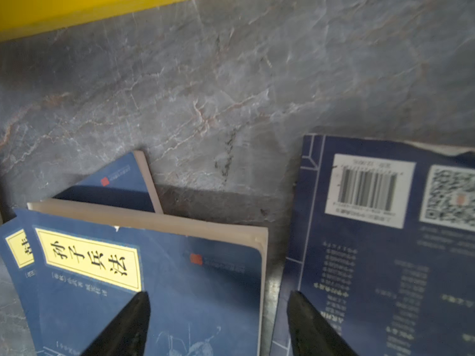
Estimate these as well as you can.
### If you push the navy book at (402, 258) sideways from its left side, as seen from the camera, does it move toward the gripper or away from the gripper?
away from the gripper

### If I push the navy book from its right side, will it move toward the centre or away from the centre of the photo?
toward the centre

